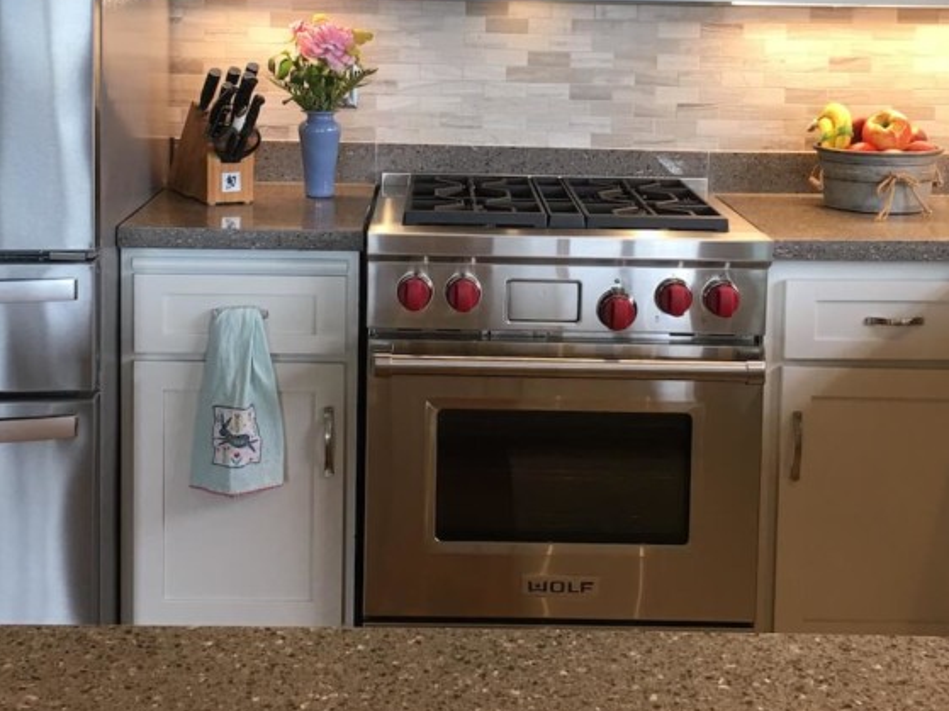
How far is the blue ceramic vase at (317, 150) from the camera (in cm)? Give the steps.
Opposite edges: (319, 111), (319, 200)
Physical size ≈ 19.4 cm
Size in the image = 200 - 111 = 89 px
Focal length ≈ 1490 px
Distance = focal length · physical size / size in the image = 1490 · 19.4 / 89 = 324.8 cm
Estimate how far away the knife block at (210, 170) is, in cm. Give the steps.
Opposite edges: (205, 112), (205, 205)
Physical size ≈ 20.1 cm
Size in the image = 205 - 112 = 93 px
Distance = focal length · physical size / size in the image = 1490 · 20.1 / 93 = 322.0 cm
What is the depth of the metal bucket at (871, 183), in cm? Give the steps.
Opposite edges: (815, 175), (939, 175)
Physical size ≈ 26.9 cm
Size in the image = 939 - 815 = 124 px
Distance = focal length · physical size / size in the image = 1490 · 26.9 / 124 = 323.2 cm
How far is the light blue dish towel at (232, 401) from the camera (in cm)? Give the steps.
Opposite edges: (247, 305), (235, 497)
Physical size ≈ 37.0 cm
Size in the image = √((247 - 235)² + (497 - 305)²) = 192 px
Distance = focal length · physical size / size in the image = 1490 · 37.0 / 192 = 287.1 cm
